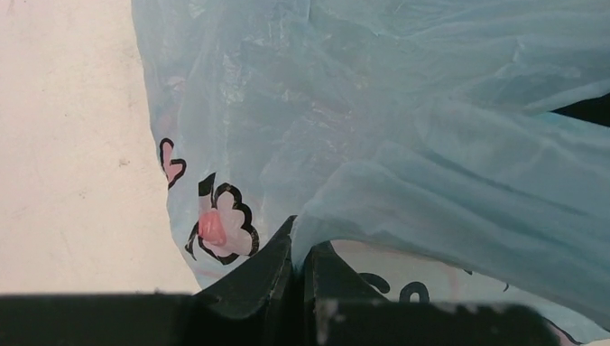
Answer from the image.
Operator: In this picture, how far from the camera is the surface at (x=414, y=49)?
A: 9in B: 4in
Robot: A
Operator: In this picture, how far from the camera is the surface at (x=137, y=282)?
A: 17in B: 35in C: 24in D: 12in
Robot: D
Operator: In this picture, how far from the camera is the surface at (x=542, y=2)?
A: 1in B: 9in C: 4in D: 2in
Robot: B
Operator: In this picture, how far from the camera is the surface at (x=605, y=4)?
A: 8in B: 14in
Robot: A
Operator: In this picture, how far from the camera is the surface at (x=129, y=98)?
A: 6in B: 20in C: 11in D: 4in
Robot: C
